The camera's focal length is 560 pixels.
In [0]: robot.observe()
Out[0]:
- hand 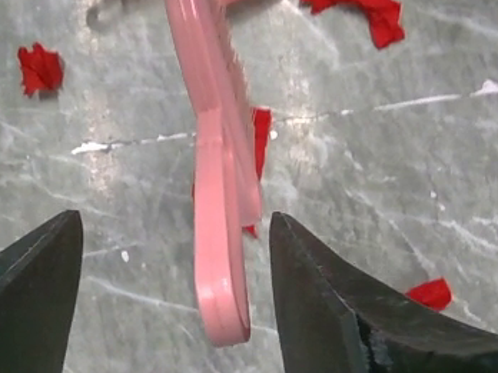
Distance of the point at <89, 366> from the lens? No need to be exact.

Roughly 16 inches from the viewpoint.

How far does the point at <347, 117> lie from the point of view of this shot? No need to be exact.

Roughly 17 inches from the viewpoint.

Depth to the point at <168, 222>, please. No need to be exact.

Roughly 16 inches from the viewpoint.

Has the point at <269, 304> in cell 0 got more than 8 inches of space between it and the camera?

yes

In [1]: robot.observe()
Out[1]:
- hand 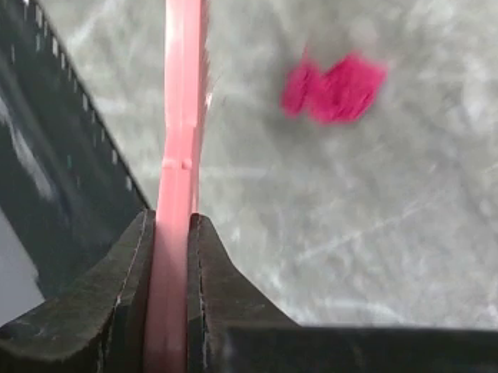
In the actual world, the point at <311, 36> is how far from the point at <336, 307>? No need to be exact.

Roughly 7 inches.

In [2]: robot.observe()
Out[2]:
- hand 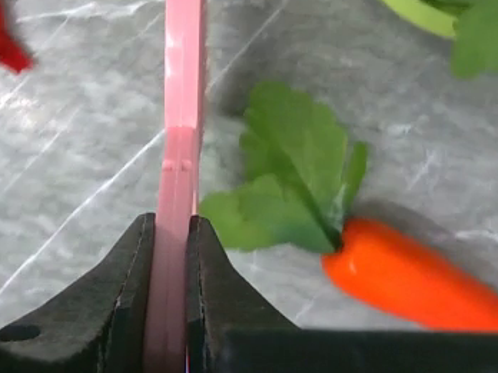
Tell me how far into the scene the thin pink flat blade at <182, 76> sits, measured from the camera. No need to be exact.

The depth is 6 inches.

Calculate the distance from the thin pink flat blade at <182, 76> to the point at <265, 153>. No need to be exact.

Around 6 inches.

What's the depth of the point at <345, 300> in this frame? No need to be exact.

Close to 14 inches.

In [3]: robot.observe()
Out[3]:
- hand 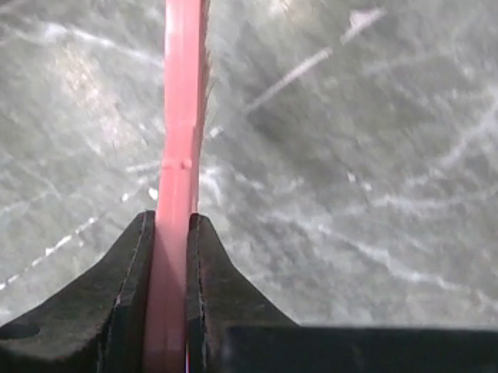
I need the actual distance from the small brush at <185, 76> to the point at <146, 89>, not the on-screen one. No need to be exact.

Estimated: 8 inches.

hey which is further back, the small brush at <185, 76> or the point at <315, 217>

It would be the point at <315, 217>.

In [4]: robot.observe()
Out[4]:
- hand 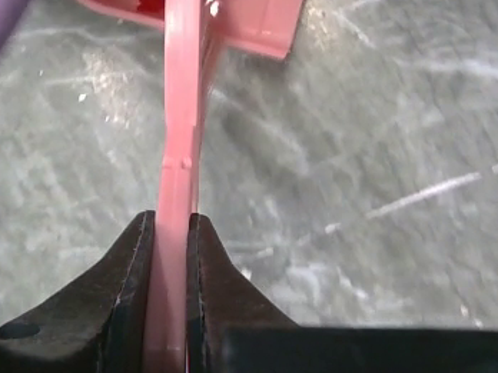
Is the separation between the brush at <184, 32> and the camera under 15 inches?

yes

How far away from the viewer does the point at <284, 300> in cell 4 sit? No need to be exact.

Roughly 13 inches.

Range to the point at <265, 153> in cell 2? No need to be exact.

Maybe 12 inches.

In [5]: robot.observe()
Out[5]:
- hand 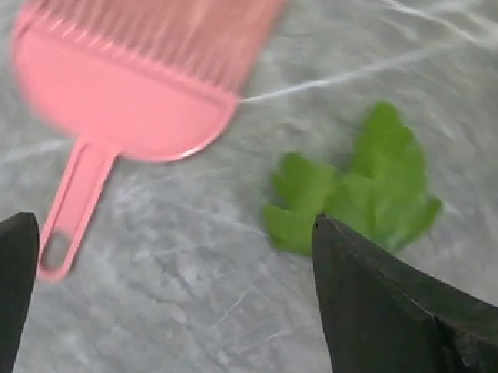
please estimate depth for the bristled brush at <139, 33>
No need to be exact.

It's about 11 inches away.

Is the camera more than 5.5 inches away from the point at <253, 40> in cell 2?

yes

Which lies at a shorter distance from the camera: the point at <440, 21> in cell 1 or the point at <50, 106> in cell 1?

I'd say the point at <440, 21> in cell 1.

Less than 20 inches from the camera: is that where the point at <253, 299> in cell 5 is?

yes

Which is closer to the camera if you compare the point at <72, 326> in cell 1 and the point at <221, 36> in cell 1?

The point at <72, 326> in cell 1, it seems.

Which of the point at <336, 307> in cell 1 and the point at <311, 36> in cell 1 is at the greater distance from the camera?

The point at <336, 307> in cell 1 is more distant.

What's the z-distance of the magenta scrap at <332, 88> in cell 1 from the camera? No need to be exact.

Roughly 12 inches.

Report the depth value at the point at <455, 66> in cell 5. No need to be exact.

Roughly 13 inches from the viewpoint.

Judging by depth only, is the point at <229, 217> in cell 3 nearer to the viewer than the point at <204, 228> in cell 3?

no

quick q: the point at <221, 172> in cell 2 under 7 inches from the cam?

no

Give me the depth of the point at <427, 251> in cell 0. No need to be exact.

That's 16 inches.

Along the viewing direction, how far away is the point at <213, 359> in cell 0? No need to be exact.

The depth is 16 inches.

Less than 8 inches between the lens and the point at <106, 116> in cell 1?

no

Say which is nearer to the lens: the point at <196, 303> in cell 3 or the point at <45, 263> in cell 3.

The point at <196, 303> in cell 3 is nearer the lens.

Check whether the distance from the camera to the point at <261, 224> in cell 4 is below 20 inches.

yes

